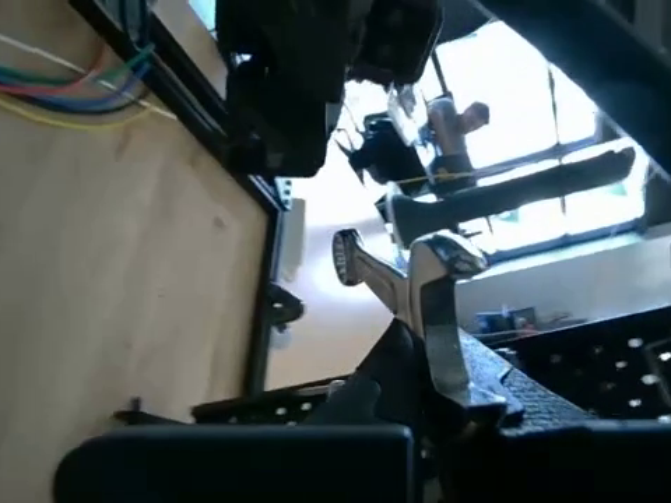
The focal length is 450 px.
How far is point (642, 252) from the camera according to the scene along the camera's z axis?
3669mm

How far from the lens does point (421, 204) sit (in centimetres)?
198.6

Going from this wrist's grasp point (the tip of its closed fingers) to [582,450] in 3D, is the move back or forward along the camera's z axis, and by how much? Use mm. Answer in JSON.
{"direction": "back", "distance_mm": 74}

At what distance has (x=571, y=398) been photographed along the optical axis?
0.278 m

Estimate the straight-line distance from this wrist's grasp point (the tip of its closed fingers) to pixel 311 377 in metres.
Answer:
0.615

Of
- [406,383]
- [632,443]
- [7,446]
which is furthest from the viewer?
[7,446]

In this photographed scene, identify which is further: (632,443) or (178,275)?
(178,275)

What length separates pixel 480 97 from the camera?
3.376 m

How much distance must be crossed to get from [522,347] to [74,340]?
333mm

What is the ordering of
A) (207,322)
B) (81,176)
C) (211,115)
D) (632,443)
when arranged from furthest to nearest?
(211,115)
(207,322)
(81,176)
(632,443)

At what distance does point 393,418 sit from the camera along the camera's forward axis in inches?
2.35

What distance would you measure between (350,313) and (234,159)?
0.692m

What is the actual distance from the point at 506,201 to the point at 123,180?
5.600 feet

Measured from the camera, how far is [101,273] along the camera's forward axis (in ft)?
1.310

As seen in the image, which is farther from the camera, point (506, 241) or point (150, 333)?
point (506, 241)

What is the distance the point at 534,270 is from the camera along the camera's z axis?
4.093 m

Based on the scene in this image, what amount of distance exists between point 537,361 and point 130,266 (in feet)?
1.163

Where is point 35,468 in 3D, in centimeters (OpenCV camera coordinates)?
(-19.7, 14.4, 31.6)

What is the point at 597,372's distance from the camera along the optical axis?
27.7 centimetres

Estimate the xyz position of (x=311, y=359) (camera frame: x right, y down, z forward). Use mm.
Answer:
(-36, 169, 712)

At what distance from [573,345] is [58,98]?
17.72 inches

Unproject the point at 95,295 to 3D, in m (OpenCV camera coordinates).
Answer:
(-0.195, 0.036, 0.390)

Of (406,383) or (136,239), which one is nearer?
(406,383)

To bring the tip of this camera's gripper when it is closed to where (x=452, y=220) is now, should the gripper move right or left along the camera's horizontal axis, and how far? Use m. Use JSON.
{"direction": "right", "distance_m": 0.496}

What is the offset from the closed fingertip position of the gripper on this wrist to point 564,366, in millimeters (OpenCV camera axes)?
(132, 58, 181)

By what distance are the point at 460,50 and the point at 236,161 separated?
3450mm

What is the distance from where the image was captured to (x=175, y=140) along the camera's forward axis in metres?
0.531
